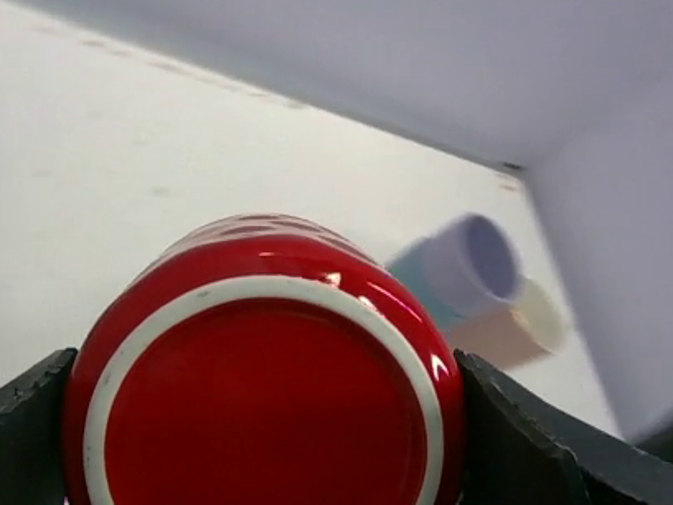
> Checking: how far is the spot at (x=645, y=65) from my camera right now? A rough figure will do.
Close to 0.89 meters.
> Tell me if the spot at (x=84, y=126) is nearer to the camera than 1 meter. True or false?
true
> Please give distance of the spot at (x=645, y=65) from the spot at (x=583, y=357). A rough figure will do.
That's roughly 0.40 meters.
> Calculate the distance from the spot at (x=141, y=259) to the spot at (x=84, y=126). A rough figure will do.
I'd say 0.12 meters.
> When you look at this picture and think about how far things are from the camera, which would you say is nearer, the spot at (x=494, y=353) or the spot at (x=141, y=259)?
The spot at (x=141, y=259) is nearer.
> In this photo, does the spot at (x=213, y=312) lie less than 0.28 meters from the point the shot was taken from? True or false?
true
